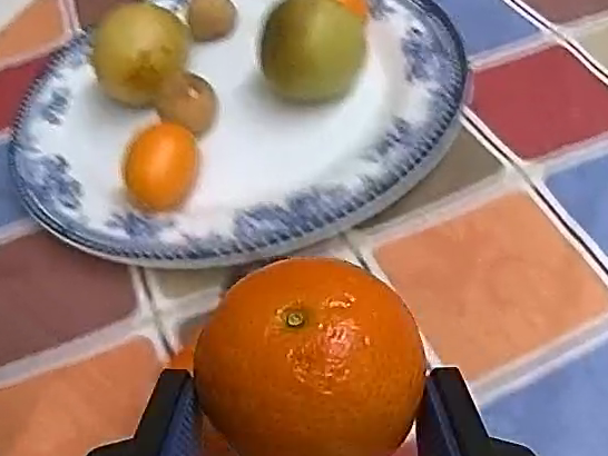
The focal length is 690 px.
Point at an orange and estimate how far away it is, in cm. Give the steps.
Location: (307, 358)
Edge pixels: (216, 310), (409, 429)
Size in pixels = sqrt((409 - 216)**2 + (429 - 310)**2) = 227 px
Actual size ~ 3.7 cm
Distance = focal length * actual size / size in pixels = 690 * 3.7 / 227 = 11.2 cm
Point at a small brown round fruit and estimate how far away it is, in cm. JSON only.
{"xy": [189, 102], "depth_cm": 28.9}
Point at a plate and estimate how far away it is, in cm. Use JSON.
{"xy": [288, 177], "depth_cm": 27.7}
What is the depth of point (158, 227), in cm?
26.0
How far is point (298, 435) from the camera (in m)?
0.10
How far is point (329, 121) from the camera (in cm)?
29.9
